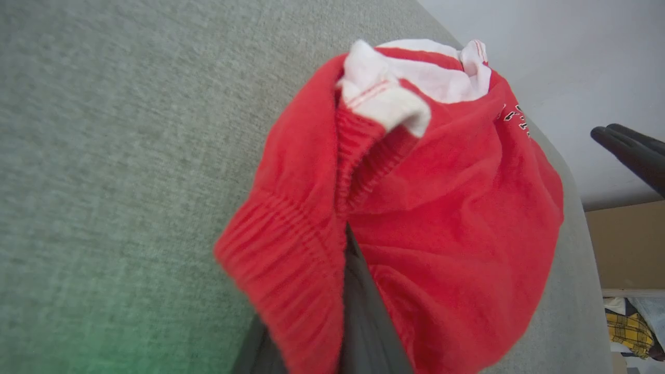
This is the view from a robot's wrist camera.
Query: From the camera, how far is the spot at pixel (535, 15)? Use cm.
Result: Roughly 36.1cm
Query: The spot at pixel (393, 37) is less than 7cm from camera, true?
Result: No
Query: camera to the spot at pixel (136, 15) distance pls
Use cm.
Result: Roughly 8.2cm
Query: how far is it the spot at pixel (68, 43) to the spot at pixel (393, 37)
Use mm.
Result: Roughly 162mm
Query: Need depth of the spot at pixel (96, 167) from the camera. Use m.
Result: Roughly 0.067m
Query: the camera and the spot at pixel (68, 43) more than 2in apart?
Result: Yes
